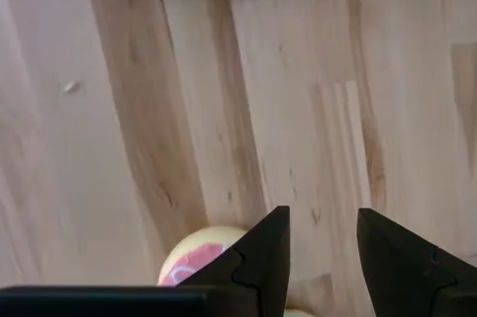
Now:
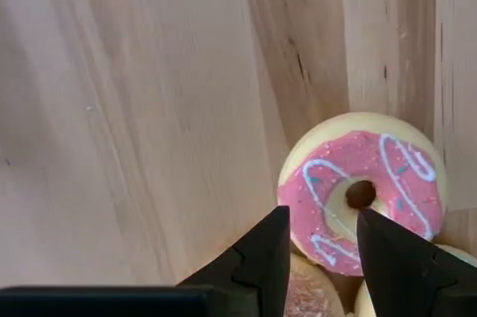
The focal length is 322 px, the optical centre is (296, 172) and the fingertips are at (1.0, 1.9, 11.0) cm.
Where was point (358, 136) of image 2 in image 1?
[210, 247]
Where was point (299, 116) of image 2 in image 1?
[171, 230]
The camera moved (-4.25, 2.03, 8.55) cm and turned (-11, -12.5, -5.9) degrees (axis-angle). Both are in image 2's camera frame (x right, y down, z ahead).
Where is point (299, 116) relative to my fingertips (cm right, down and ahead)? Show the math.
Match in image 1: (171, 230)
Lens distortion: small
With the camera's turn undone = (171, 230) rotated by (11, 12.5, 5.9) degrees = (246, 157)
Parallax in x = 246 - 299 = -53 px
Pixels from centre = 246 - 296 = -50 px
Depth = (focal length * move right - pixels from centre * move ahead) / parallax = (322 * (-4.25) - (-50) * 8.55) / (-53) = (-1368.5 - (-427.5)) / (-53) = -941 / (-53) = 17.8 cm
Right of the camera = (x - centre x) * depth / focal length = (299 - 296) * 17.8 / 322 = 0.2 cm
Down from the camera = (y - centre y) * depth / focal length = (116 - 172) * 17.8 / 322 = -3.1 cm
Offset = (right, down, depth) - fingertips = (0.2, -3.1, 17.8) - (1.0, 1.9, 11.0) = (-0.8, -5.0, 6.8) cm
Is that point where the fingertips would close? no
